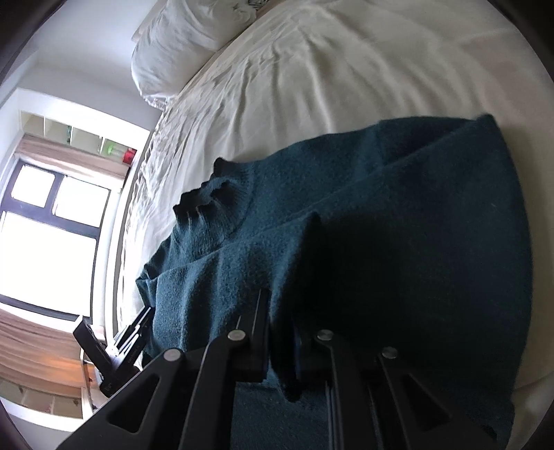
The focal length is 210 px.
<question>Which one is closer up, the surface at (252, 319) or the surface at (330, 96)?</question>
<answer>the surface at (252, 319)</answer>
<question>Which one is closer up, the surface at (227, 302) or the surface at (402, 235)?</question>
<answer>the surface at (402, 235)</answer>
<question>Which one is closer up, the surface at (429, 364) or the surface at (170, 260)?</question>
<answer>the surface at (429, 364)</answer>
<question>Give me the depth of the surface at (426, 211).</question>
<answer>7.9 centimeters</answer>
